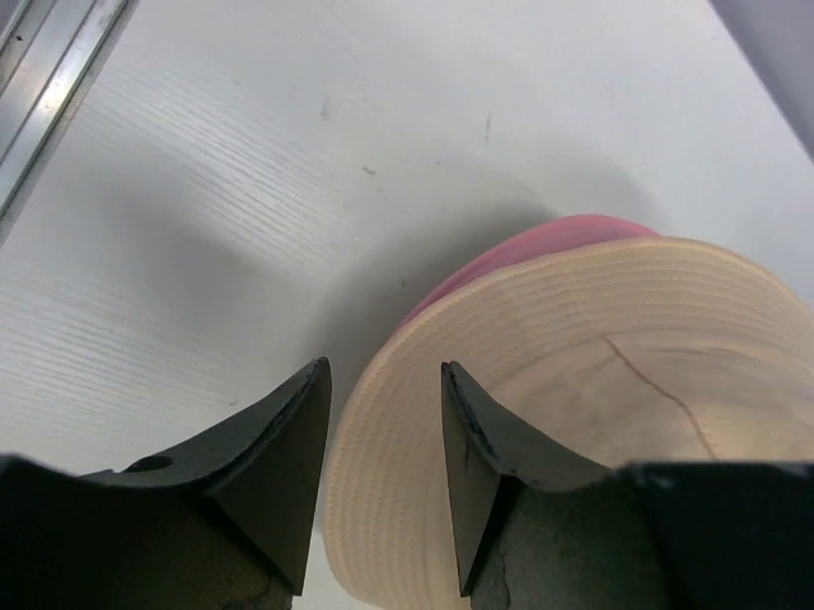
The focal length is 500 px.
How far does the hand have to reach forward to get level with the metal rail at 51,76? Round it.
Answer: 14 cm
Determine the left-right offset of the metal rail at 51,76 from the fingertips. Round it.
Answer: 16 cm left
